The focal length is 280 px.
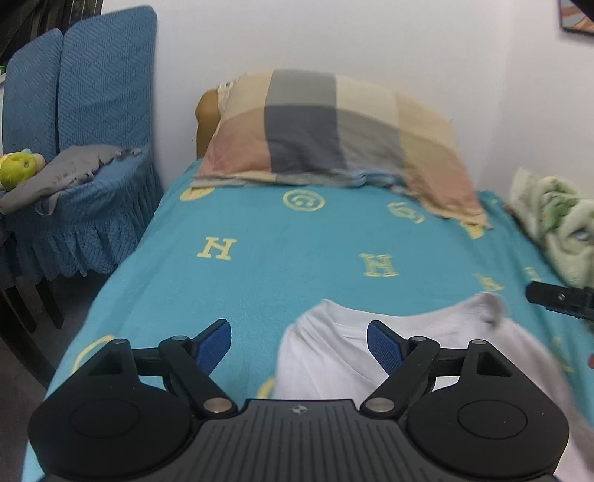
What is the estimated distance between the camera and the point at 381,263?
352mm

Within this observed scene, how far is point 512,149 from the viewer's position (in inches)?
31.84

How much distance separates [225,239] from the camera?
349 millimetres

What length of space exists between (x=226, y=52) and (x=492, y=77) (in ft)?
3.32

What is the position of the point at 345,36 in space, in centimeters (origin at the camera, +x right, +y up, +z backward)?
(13.7, 70.2, -65.7)

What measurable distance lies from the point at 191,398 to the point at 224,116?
25.76 inches

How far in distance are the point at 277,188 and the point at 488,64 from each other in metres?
1.04

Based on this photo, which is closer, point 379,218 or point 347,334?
point 347,334

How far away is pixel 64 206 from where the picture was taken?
16.54 inches

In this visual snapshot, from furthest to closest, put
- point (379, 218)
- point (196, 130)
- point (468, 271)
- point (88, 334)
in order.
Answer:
point (196, 130) → point (379, 218) → point (468, 271) → point (88, 334)

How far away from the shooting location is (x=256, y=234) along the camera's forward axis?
14.42 inches

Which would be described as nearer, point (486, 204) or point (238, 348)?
point (238, 348)

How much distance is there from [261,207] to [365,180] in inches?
10.05

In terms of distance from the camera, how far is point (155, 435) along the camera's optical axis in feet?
0.15

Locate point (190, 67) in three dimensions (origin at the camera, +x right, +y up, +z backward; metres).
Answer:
(-0.343, 0.600, -0.661)

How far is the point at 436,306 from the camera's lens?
29.3 cm

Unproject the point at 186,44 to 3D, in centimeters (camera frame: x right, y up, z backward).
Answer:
(-35.7, 67.2, -61.5)

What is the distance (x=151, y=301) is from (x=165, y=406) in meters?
0.22

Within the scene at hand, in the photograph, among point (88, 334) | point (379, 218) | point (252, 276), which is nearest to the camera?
point (88, 334)

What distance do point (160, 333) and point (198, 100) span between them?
0.79m

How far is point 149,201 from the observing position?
0.71 metres

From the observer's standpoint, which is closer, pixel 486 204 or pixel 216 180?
pixel 216 180

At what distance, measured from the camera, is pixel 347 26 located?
0.64 m
